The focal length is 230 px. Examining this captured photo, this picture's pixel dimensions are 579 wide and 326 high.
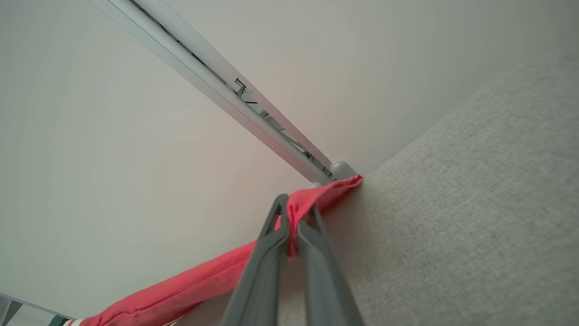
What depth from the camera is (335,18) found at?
0.386 m

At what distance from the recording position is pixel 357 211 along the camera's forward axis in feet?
0.666

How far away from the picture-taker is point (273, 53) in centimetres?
41.5

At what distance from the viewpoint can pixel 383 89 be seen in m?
0.435

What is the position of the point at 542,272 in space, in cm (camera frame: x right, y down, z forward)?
(10.7, 4.6, 8.7)

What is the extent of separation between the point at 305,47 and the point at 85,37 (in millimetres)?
385

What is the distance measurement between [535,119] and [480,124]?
0.033m

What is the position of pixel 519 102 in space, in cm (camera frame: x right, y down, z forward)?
(16.1, -4.3, 15.7)

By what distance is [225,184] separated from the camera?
520 millimetres

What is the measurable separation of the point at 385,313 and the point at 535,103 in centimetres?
16.6

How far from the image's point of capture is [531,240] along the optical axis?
0.319 feet

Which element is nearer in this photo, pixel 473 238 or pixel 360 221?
pixel 473 238

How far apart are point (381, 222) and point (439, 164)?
62 millimetres

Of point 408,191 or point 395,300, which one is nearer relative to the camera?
point 395,300

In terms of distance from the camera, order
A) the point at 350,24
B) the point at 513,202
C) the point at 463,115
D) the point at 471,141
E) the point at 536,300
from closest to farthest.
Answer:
the point at 536,300 < the point at 513,202 < the point at 471,141 < the point at 463,115 < the point at 350,24

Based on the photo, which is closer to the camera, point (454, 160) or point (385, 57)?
point (454, 160)

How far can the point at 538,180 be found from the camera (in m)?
0.112

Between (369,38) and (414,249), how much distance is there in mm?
377

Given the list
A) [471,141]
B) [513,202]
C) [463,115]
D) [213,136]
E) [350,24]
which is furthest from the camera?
[213,136]

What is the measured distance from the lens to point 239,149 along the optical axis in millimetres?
489

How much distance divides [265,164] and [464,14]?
17.53 inches

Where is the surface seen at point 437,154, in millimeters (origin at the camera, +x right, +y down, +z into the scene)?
(118, -7, 181)

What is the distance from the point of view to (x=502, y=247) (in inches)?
4.08
